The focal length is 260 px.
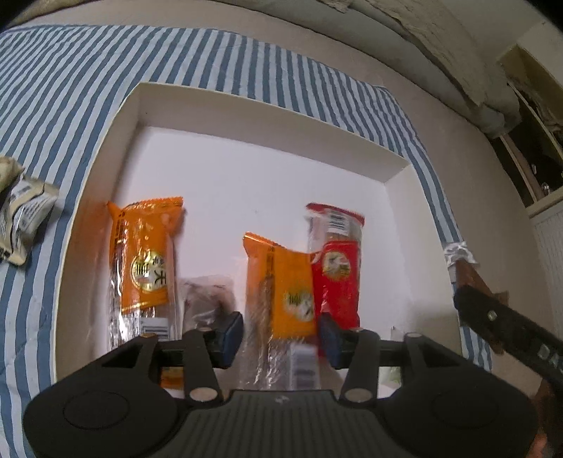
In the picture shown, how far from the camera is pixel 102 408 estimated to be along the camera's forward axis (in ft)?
0.15

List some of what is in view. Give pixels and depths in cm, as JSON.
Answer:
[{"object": "orange snack pack", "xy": [281, 292], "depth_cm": 16.2}, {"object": "red pack", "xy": [335, 260], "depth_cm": 19.6}, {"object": "white box", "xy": [105, 169], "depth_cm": 14.7}]

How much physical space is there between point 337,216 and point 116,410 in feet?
0.67

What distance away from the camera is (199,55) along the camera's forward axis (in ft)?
0.91

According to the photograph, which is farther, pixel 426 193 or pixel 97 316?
pixel 426 193

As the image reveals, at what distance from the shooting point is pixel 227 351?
0.10 m

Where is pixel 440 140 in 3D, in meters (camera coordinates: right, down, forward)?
(0.435, -0.317, 0.563)

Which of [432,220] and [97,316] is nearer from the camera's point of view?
[97,316]

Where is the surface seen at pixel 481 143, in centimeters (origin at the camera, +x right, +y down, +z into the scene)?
(90.7, -51.1, 84.4)

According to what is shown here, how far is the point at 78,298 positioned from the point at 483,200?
32.73 inches

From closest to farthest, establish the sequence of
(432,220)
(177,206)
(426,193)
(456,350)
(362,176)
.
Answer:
(177,206) → (456,350) → (432,220) → (362,176) → (426,193)

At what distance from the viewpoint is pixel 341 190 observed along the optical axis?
0.912ft

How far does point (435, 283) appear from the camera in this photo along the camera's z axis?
0.814 ft

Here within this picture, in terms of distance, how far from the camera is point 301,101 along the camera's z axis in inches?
12.82

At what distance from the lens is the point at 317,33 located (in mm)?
543

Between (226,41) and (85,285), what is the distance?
404mm

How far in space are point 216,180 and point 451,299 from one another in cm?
25.7

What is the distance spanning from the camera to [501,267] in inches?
18.92
